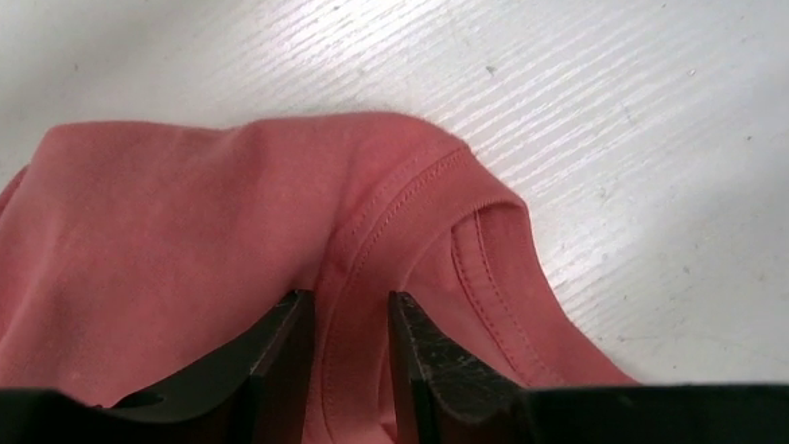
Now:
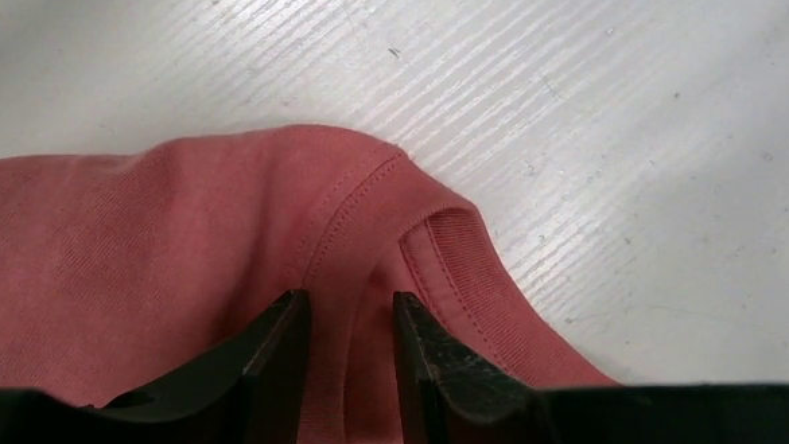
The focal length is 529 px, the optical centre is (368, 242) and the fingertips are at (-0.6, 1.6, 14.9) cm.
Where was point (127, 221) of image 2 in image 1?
[220, 185]
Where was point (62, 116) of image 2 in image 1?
[185, 93]
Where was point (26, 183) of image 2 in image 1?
[138, 144]
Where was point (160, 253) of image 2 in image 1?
[247, 217]
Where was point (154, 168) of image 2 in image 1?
[246, 143]
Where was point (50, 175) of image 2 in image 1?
[158, 140]
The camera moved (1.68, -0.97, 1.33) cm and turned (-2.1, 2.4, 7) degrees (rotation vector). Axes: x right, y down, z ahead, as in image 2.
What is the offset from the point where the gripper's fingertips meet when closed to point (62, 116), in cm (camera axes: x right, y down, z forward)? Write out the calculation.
Match in image 1: (185, 93)
Lens distortion: small
With the camera's turn undone = (185, 93) rotated by (2.1, -2.4, -7) degrees = (139, 95)
Parallax in x = 139 - 62 = 77 px
Pixels from centre = 139 - 368 = -229 px
Depth = (focal length * move right - pixels from centre * move ahead) / parallax = (529 * 1.68 - (-229) * 1.33) / 77 = (888.72 - (-304.57)) / 77 = 1193.29 / 77 = 15.5 cm
Right of the camera: about -9.1 cm
Down from the camera: about -3.8 cm
Offset = (right, down, depth) - fingertips = (-9.1, -3.8, 15.5) - (-0.6, 1.6, 14.9) = (-8.5, -5.4, 0.6) cm
Would the fingertips close on that exact spot? no
